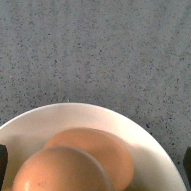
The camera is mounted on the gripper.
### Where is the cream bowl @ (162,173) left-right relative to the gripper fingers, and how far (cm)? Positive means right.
4.0

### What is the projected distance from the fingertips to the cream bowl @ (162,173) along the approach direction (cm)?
0.8

